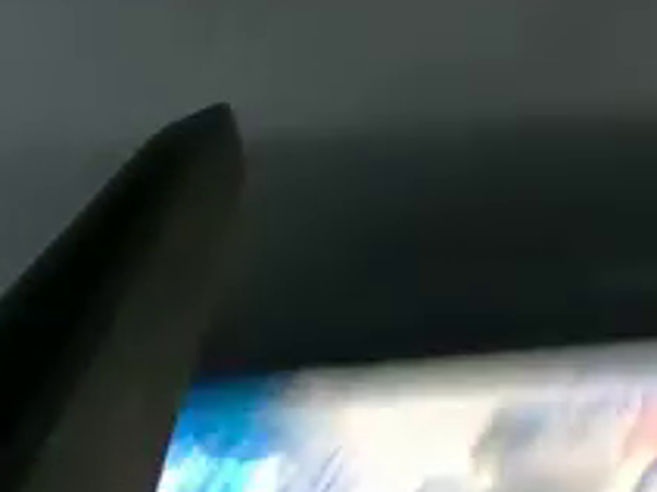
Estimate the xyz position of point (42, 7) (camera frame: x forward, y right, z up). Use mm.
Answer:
(234, -58, 51)

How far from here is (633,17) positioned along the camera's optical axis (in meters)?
0.213

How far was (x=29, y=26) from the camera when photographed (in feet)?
0.767

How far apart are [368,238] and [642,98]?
64 millimetres

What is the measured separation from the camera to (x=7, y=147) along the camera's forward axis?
0.750 feet

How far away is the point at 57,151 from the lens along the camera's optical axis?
8.93 inches

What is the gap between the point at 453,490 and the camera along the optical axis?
15.9 cm

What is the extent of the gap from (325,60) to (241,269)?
0.047 meters

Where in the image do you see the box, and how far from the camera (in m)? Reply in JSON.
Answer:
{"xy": [633, 465], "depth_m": 0.155}

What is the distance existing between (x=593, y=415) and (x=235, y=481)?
0.055m

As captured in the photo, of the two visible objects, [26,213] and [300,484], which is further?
[26,213]

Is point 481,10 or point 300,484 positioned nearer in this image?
point 300,484

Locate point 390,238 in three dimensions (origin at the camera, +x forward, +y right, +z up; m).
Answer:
(0.212, 0.013, 0.001)

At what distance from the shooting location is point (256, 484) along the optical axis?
164mm

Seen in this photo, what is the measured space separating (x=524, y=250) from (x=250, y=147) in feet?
0.197

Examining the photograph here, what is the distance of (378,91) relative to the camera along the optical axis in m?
0.218

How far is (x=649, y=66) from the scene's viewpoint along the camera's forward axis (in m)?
0.210
